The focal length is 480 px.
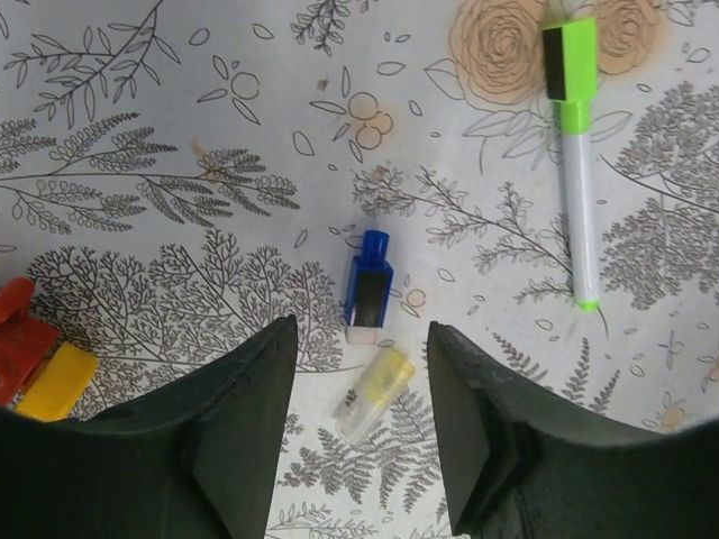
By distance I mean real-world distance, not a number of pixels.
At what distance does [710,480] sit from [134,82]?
0.157m

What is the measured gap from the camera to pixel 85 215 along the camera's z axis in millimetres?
151

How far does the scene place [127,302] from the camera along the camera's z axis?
0.538 feet

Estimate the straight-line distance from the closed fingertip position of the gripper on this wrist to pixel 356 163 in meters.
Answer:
0.057

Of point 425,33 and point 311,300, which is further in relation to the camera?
point 311,300

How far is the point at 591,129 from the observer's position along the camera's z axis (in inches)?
6.76

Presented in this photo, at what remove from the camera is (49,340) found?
0.149 meters

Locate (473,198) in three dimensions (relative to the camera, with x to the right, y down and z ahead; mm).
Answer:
(41, -26, 173)

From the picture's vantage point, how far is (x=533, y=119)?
6.55 inches

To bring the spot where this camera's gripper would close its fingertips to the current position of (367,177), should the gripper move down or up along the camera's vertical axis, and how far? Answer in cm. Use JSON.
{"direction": "up", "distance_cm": 5.1}

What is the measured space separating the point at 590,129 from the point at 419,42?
7.0cm

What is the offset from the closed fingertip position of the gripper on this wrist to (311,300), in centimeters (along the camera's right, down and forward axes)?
(-1.7, -0.9, 2.7)

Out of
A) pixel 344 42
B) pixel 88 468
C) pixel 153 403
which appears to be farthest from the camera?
pixel 344 42

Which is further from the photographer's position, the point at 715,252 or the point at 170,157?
the point at 715,252

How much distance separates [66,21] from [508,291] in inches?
6.64

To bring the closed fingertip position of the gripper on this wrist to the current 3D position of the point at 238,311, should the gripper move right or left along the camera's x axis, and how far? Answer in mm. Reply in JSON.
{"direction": "left", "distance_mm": 43}

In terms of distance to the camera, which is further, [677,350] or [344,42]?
[677,350]

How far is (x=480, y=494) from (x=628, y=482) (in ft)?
0.140

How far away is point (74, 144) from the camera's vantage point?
0.144 meters

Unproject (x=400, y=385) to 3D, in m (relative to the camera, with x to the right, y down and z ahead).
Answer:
(0.016, 0.045, 0.185)

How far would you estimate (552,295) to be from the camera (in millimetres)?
195

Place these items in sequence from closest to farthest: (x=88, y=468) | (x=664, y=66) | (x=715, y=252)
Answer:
(x=88, y=468) → (x=664, y=66) → (x=715, y=252)

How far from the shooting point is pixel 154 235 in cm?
15.8

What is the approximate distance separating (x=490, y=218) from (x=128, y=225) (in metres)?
0.124

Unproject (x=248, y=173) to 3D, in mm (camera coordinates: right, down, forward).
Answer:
(-35, -31, 156)

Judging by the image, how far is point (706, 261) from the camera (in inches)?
8.00

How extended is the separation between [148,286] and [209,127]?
0.057 meters
